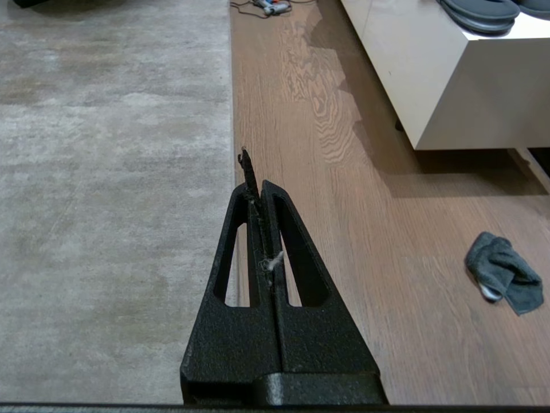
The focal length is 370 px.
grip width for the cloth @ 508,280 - 0.112 metres.
